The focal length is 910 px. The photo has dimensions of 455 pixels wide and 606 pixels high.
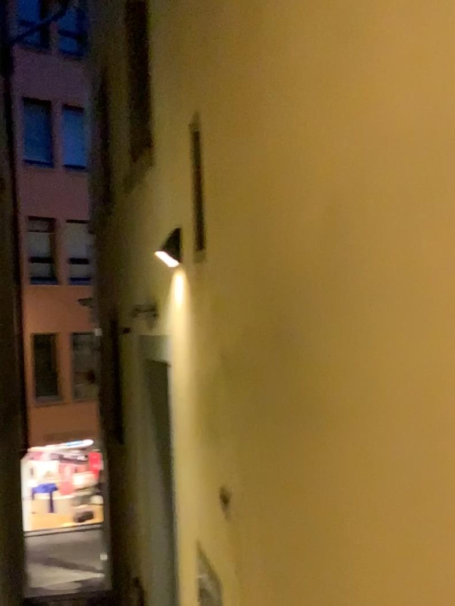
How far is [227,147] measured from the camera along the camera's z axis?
3016 millimetres

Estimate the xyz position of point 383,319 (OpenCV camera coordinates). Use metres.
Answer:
(0.30, 0.03, 1.78)

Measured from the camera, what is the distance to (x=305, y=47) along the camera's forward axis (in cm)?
221

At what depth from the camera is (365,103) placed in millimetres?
1841

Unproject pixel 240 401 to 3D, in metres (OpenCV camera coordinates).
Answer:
(0.04, 0.34, 3.16)

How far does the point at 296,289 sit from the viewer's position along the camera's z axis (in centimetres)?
231

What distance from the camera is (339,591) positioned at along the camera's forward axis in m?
2.13

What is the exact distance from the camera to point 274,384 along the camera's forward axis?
9.29ft

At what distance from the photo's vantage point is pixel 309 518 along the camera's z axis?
7.59 feet

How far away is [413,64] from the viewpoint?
5.24ft

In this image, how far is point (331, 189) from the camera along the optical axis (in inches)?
81.8

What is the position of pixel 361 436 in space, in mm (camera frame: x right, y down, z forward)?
(283, 283, 1931)
